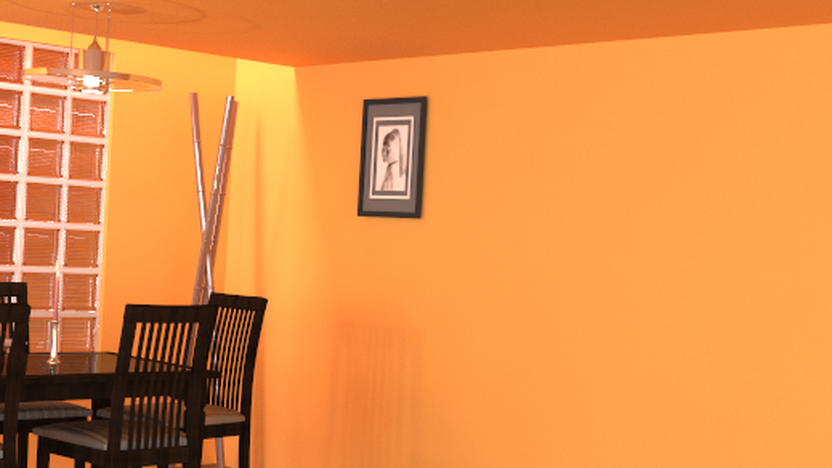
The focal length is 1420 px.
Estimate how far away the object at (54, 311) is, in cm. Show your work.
Opposite edges: (57, 272), (53, 368)
Real span ≈ 30.4 cm
Apparent span = √((57 − 53)² + (368 − 272)²) = 96 px
Depth = focal length × real span ÷ apparent span = 1420 × 30.4 ÷ 96 = 449.7 cm
